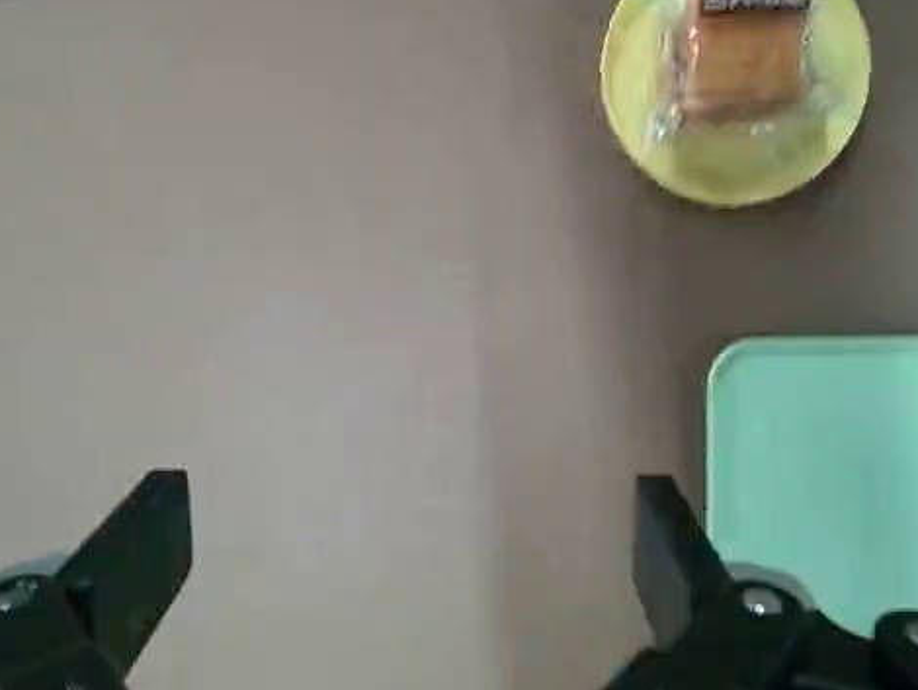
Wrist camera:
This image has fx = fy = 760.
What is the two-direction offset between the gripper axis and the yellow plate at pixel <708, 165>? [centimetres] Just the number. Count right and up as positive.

[18, 5]

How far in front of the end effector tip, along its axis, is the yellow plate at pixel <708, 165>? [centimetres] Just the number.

40

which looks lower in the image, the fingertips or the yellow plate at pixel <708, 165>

the fingertips

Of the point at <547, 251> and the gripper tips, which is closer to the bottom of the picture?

the gripper tips

